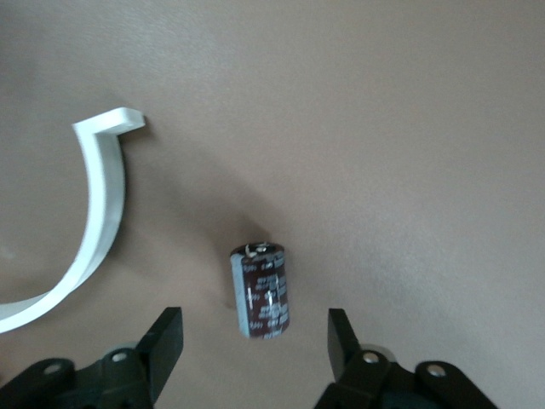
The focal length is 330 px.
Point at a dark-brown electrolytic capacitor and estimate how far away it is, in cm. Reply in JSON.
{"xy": [262, 290], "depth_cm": 17.6}
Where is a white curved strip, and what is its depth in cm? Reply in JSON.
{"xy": [94, 221], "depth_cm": 16.3}
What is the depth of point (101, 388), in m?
0.09
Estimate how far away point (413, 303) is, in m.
0.21
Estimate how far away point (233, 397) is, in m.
0.22
